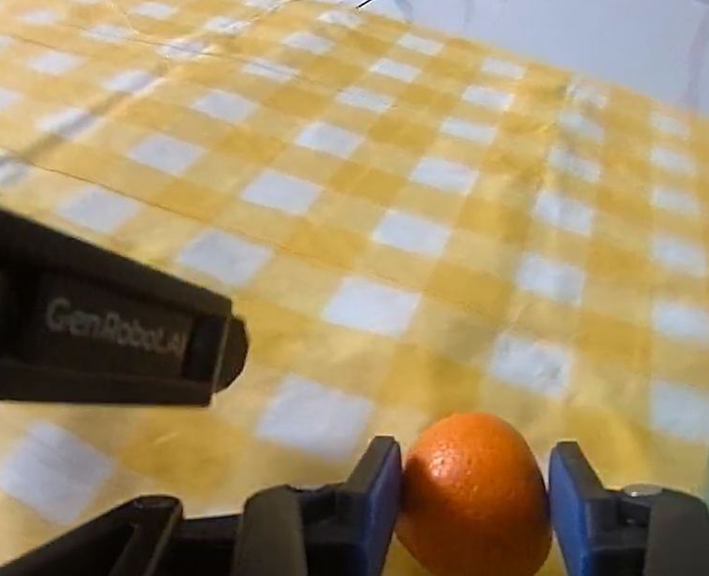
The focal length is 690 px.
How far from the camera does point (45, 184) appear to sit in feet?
0.978

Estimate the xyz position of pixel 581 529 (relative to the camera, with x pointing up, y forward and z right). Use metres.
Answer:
(-0.037, 0.098, 0.033)

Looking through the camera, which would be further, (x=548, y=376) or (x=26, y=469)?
(x=548, y=376)

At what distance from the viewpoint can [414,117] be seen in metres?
0.393

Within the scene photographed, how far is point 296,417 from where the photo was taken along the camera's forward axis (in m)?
0.222

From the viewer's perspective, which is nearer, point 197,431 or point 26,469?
point 26,469

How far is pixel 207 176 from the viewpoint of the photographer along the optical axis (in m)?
0.318

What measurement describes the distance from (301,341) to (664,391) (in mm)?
137

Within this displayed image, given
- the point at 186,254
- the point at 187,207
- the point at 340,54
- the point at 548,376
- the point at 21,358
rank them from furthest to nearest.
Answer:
the point at 340,54 → the point at 187,207 → the point at 186,254 → the point at 548,376 → the point at 21,358

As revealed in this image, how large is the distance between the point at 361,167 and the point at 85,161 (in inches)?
5.29

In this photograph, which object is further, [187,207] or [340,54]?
[340,54]

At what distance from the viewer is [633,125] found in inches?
17.22

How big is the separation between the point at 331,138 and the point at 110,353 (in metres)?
0.287

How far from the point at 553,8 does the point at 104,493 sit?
5.272 feet

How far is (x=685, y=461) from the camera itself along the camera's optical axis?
223mm

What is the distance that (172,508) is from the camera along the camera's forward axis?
0.094m

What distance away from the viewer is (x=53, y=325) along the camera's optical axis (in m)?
0.076

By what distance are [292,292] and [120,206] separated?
0.295 feet

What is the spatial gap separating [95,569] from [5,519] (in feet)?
0.402

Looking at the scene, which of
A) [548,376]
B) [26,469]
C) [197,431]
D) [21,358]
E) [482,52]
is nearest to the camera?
[21,358]

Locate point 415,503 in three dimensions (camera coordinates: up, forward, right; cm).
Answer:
(-4.2, 13.2, 1.1)

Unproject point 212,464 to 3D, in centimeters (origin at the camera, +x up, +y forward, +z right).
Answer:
(-5.2, 20.4, -4.3)

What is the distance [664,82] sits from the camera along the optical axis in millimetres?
1530
